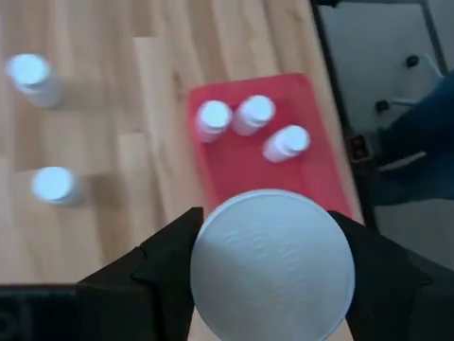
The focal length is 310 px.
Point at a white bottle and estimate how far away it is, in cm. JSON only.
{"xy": [37, 83], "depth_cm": 33.5}
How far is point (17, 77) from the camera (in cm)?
32.8
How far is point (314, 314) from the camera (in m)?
0.078
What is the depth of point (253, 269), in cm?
7.9
